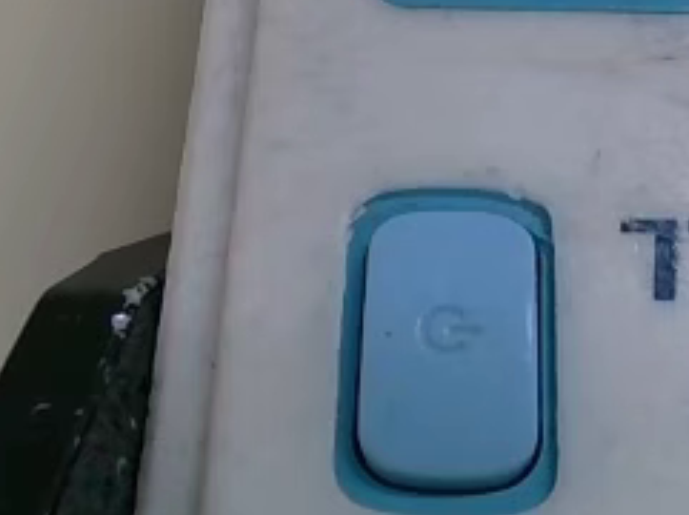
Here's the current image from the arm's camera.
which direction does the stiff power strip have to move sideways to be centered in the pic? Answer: left
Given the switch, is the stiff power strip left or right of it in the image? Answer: right
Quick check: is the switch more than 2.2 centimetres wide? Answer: no
